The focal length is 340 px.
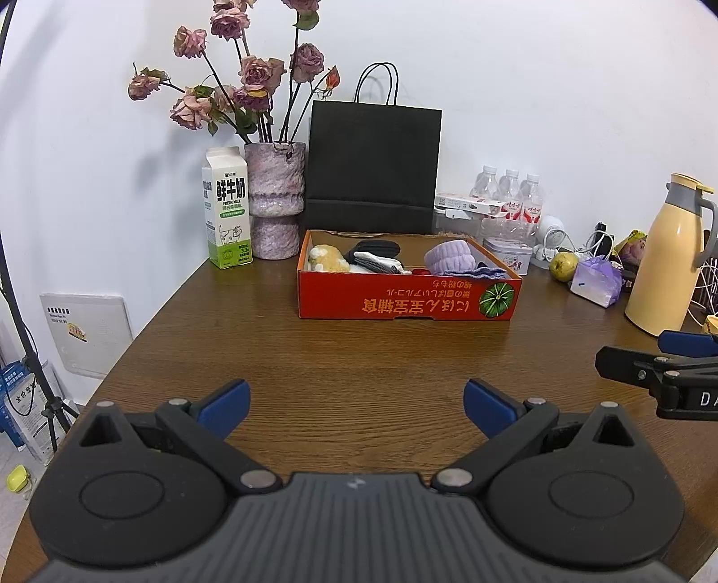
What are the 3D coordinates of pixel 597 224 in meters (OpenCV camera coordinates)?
(0.703, -0.219, 0.779)

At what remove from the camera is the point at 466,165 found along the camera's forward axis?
71.5 cm

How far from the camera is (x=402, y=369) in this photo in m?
0.370

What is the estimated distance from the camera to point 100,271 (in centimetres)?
76.6

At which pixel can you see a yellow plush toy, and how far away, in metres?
[328,259], 0.504 metres

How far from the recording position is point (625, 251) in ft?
2.408

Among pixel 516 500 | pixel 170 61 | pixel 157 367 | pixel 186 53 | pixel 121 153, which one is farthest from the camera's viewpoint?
pixel 121 153

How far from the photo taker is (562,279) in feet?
2.139

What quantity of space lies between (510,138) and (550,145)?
12.3 centimetres

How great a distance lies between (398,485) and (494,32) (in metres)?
0.905

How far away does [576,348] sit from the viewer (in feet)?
1.370

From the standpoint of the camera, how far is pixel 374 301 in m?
0.452

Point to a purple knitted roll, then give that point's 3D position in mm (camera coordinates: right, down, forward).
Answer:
(451, 260), at (146, -59, 501)

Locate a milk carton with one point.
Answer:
[227,209]

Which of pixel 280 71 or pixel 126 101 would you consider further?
pixel 126 101

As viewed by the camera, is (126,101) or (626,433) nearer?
(626,433)

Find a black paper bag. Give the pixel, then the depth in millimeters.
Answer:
(373, 166), 608 millimeters

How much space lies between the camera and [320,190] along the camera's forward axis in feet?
2.044

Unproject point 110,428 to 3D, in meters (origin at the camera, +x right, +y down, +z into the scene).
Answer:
(-0.071, 0.037, 0.072)

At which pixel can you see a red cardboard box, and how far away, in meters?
(404,305), 0.458 meters

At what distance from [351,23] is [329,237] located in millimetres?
502

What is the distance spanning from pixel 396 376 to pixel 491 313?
20.8 cm
